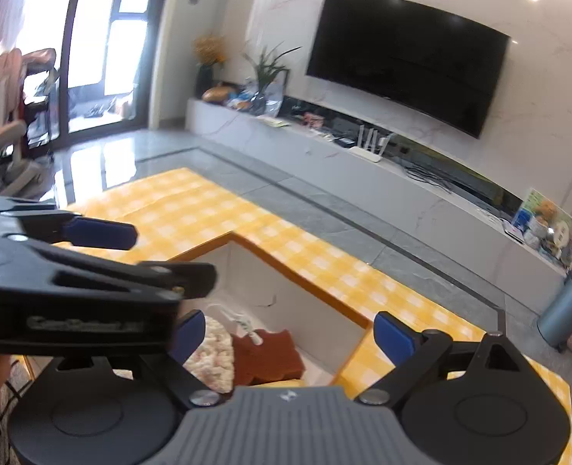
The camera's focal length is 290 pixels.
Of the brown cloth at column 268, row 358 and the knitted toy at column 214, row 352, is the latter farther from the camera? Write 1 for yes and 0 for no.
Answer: 0
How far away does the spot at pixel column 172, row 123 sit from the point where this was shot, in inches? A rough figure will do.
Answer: Close to 99in.
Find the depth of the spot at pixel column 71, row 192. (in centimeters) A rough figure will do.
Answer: Roughly 132cm from the viewpoint.
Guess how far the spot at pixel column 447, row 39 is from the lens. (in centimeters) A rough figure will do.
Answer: The depth is 117cm.
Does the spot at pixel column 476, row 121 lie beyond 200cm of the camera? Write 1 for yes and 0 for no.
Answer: 0
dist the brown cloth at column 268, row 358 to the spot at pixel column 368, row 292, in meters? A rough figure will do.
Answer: It comes to 0.25m.
